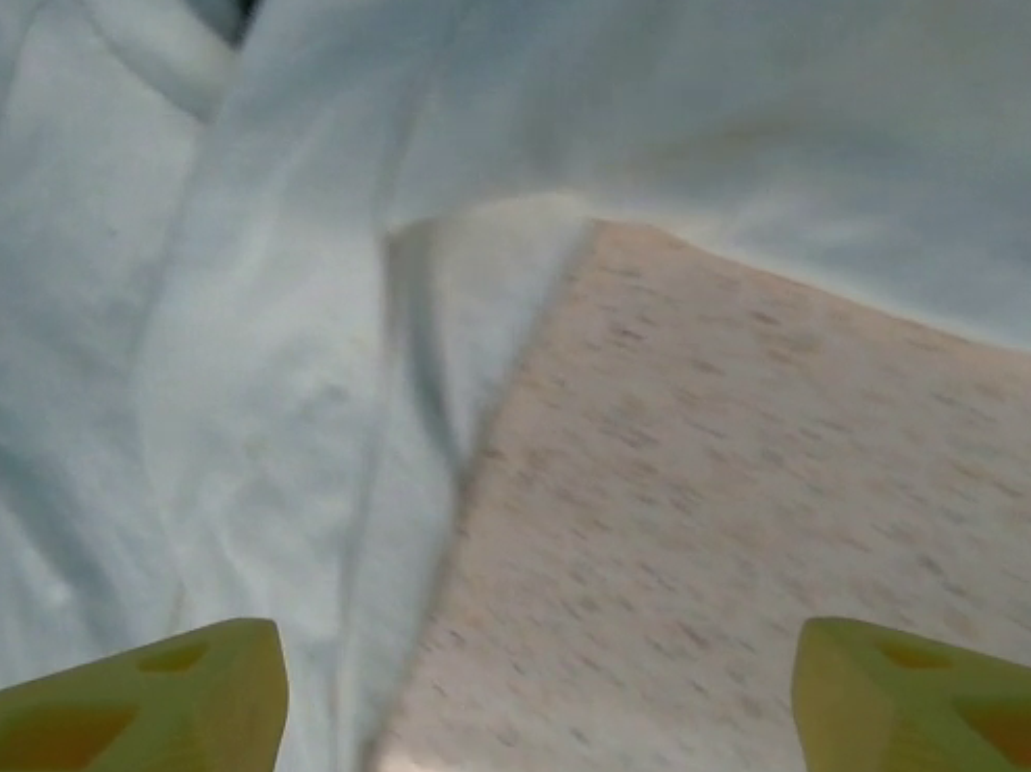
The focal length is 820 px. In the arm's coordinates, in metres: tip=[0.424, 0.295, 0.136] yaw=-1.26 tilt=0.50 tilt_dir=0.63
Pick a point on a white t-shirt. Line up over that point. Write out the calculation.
White t-shirt: pixel (275, 267)
Going straight down, the gripper lands at: (613, 500)
Error right in the picture ~ -0.083 m
Error up in the picture ~ 0.059 m
Picture right, in the arm's axes = (cos(yaw), sin(yaw)) = (cos(-1.26), sin(-1.26)) = (0.306, -0.952)
Picture up, in the arm's axes = (-sin(yaw), cos(yaw)) = (0.952, 0.306)
Move = error right * picture right + error up * picture up = -0.083 * (0.306, -0.952) + 0.059 * (0.952, 0.306) = (0.031, 0.097) m
Target = tip + move = (0.424, 0.295) + (0.031, 0.097) = (0.455, 0.392) m
Distance to move = sqrt(0.031**2 + 0.097**2) = 0.102 m
Already lined up (within 0.02 m)? 0.102 >= 0.02, so no
